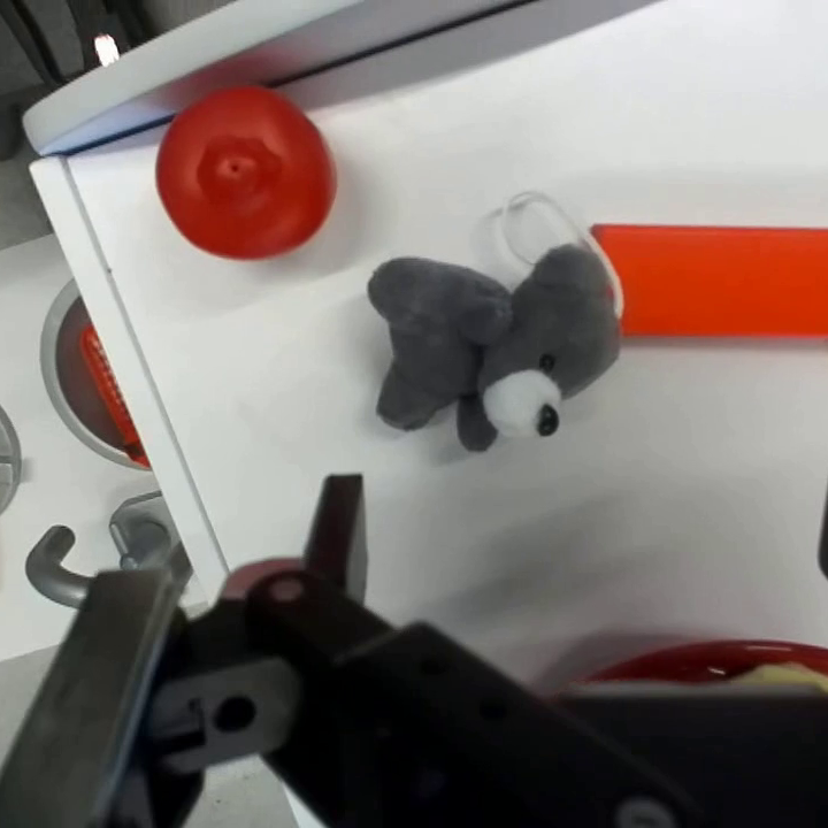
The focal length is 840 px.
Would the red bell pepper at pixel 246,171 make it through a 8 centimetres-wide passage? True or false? True
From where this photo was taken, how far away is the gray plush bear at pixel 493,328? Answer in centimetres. 20.1 centimetres
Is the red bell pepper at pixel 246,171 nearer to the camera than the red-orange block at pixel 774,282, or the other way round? The red bell pepper
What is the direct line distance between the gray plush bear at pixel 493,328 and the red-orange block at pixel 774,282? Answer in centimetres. 8.0 centimetres
